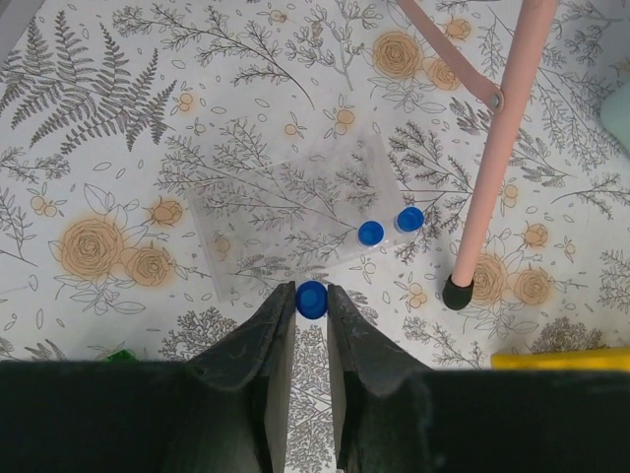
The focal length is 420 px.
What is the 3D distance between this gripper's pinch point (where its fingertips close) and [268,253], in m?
0.153

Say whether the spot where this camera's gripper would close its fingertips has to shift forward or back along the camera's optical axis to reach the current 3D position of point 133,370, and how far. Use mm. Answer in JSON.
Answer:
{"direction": "back", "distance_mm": 115}

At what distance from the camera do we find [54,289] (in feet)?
0.928

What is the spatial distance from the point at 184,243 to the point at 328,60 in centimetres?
17.2

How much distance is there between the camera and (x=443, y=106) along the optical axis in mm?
325

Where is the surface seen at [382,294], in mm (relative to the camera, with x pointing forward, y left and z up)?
(304, -48, -41)

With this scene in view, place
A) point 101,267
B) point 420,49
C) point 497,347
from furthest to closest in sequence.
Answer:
point 420,49 > point 497,347 > point 101,267

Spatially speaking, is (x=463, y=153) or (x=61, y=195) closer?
(x=61, y=195)

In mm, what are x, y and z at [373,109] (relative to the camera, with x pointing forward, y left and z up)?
(319, -44, 95)

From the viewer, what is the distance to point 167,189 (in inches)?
11.70

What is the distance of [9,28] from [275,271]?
256 millimetres

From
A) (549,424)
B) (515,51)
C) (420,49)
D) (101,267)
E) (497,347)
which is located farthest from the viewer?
(420,49)

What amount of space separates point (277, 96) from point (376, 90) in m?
0.075

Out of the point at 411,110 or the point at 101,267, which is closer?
the point at 101,267

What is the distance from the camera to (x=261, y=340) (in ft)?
0.302

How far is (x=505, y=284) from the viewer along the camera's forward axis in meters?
0.314

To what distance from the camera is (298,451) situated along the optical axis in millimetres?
286

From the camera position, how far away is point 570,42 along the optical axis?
34.2 centimetres

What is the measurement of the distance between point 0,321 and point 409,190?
295 mm

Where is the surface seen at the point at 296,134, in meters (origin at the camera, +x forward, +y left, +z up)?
(0.311, 0.013, 0.075)

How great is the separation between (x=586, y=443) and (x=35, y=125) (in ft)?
1.155

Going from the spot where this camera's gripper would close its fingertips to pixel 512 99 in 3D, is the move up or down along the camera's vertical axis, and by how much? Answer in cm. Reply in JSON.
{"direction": "up", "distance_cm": 8.3}

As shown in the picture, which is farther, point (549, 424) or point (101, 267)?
point (101, 267)

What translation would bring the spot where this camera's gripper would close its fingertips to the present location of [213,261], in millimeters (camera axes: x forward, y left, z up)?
(146, 69, 3)

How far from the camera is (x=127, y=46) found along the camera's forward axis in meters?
0.306

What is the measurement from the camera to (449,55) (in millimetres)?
221

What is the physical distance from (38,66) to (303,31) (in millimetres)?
192
